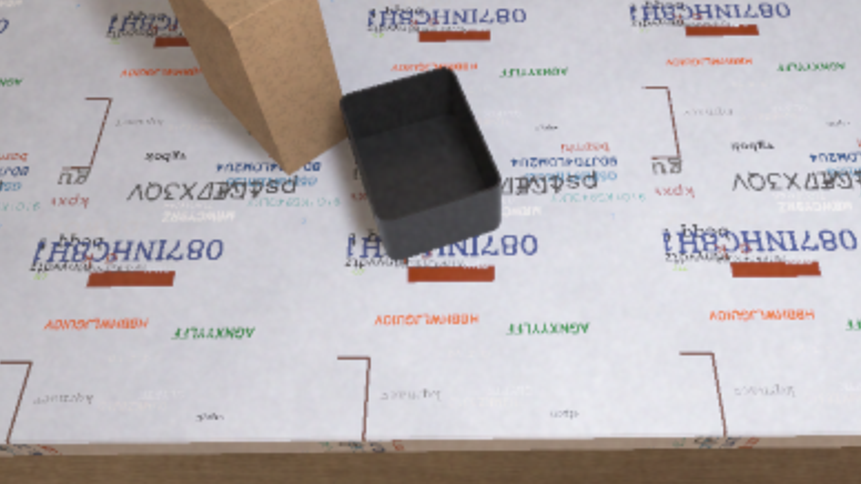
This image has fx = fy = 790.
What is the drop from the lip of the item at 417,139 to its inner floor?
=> Around 5 cm.
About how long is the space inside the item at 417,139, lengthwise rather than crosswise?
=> Around 11 cm.
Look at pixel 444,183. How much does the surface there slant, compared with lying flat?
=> Around 0 deg.
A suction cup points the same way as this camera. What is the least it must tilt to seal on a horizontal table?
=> Around 30 deg.
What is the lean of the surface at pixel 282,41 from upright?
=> Around 0 deg.
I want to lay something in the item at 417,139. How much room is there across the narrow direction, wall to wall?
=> Around 8 cm.
